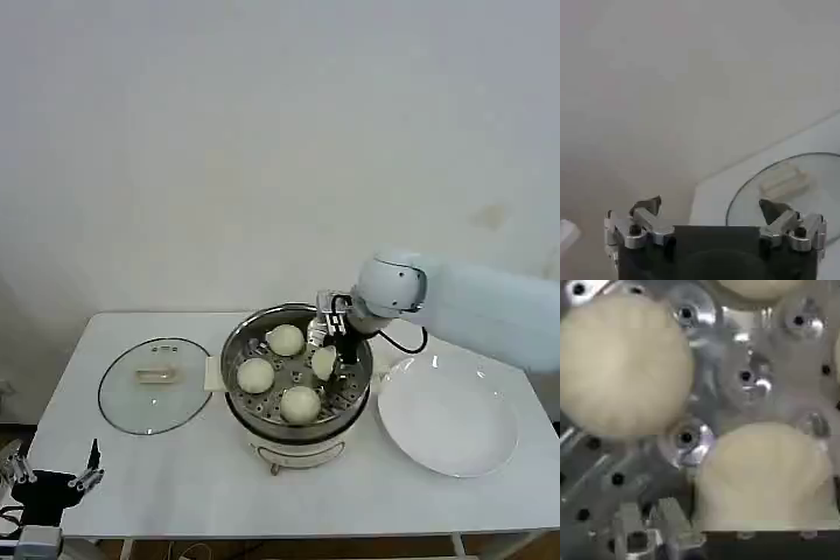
Roughly how much farther back than the spot at (603, 298) is the spot at (580, 296)?
A) 1.3 inches
B) 2.6 inches
C) 4.9 inches
A)
What's the camera's distance to the spot at (703, 336)?
A) 10.1 inches
B) 5.7 inches
C) 17.9 inches
A)
What's the distance to the spot at (595, 417) from the camera position?
A) 5.2 inches
B) 3.3 inches
C) 13.2 inches
D) 8.3 inches
D)
What depth does the camera see the spot at (623, 401) at?
A) 8.1 inches
B) 2.0 inches
C) 4.0 inches
A)
